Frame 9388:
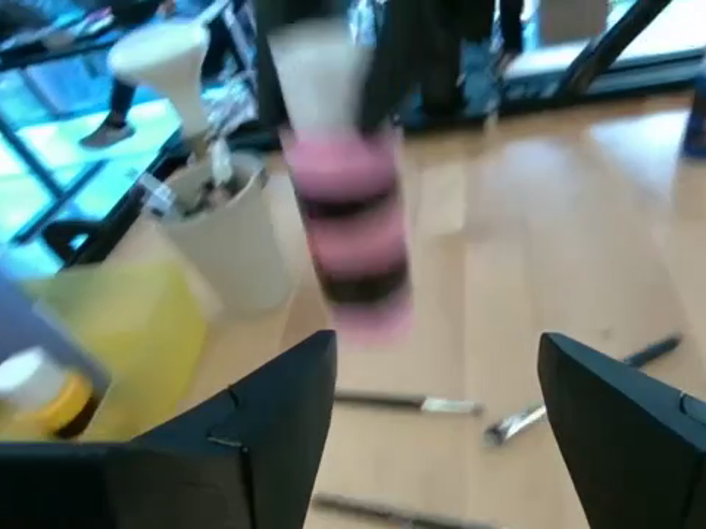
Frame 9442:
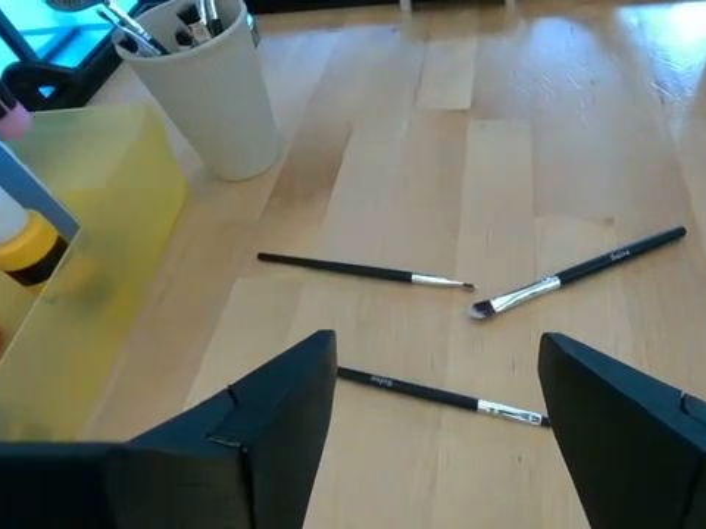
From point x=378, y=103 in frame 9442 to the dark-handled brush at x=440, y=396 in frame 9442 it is 26.3 centimeters.
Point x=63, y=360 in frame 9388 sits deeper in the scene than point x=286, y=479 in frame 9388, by 23.9 centimeters.
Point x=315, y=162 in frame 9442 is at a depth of 37.0 centimeters.
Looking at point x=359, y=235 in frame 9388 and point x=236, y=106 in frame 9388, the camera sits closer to point x=359, y=235 in frame 9388.
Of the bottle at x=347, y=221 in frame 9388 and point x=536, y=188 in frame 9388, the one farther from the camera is point x=536, y=188 in frame 9388.
